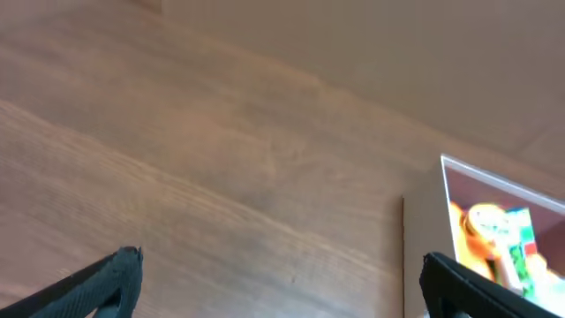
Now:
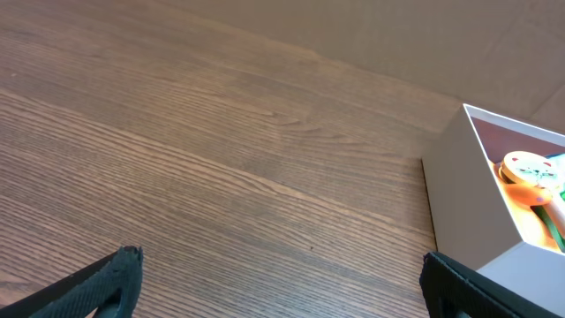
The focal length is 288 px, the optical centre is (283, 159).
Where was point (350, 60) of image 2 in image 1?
[350, 89]
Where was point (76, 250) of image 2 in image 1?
hidden
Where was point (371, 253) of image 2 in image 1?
[344, 287]
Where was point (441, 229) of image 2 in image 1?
[409, 269]
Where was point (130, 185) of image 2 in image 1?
[141, 215]
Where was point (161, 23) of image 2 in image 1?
[174, 44]
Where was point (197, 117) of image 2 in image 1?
[202, 148]
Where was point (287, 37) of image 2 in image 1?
[292, 63]
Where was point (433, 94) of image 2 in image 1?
[425, 128]
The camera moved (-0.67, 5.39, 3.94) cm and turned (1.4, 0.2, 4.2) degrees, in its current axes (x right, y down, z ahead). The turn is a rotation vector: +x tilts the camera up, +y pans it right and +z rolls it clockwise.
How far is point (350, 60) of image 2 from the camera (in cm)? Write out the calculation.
Match in image 1: (350, 89)
Lens distortion: small
Corrected for the turn = (350, 89) rotated by (-1.4, -0.2, -4.2) degrees = (344, 92)
Disparity in y = 92 - 60 = 32 px
Pixels from centre = 92 - 159 = -67 px
Depth = (focal length · move down - pixels from centre · move ahead) / disparity = (288 · 5.39 - (-67) · 3.94) / 32 = (1552.32 - (-263.98)) / 32 = 1816.3 / 32 = 56.8 cm
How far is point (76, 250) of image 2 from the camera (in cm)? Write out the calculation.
Match in image 1: hidden, so can't triangulate
Depth ≈ 21.5 cm
